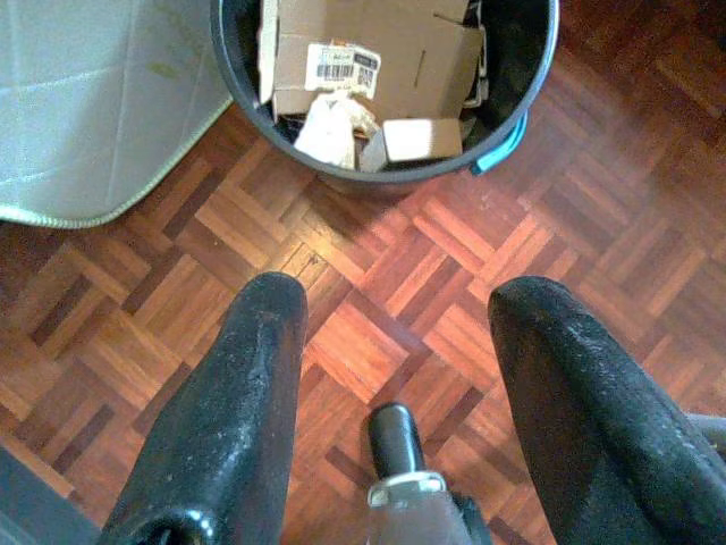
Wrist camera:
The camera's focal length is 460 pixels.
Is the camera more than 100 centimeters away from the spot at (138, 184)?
no
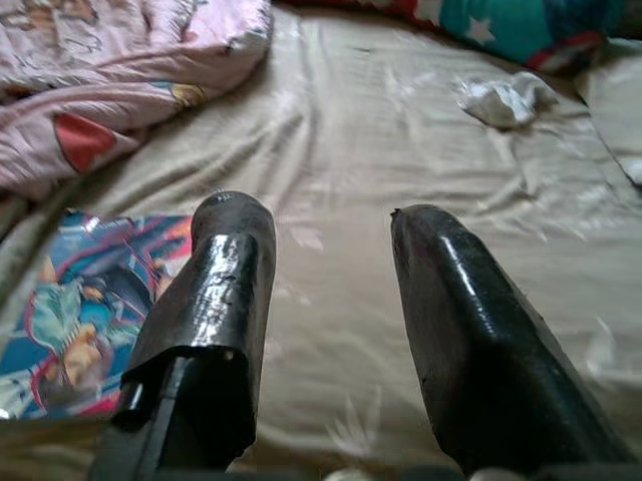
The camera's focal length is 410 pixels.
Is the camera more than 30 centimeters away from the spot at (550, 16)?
yes
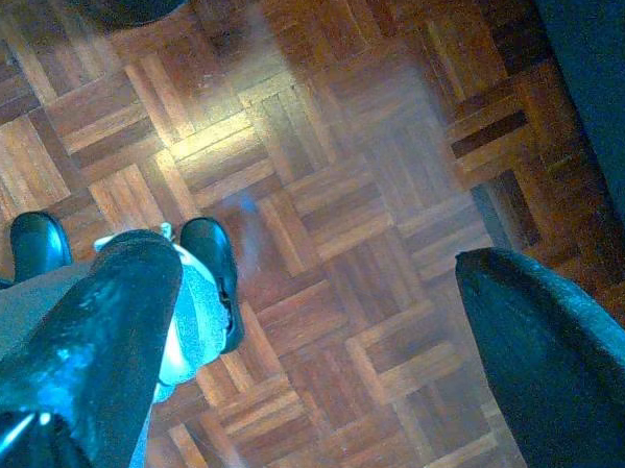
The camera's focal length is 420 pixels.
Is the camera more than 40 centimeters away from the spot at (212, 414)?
yes
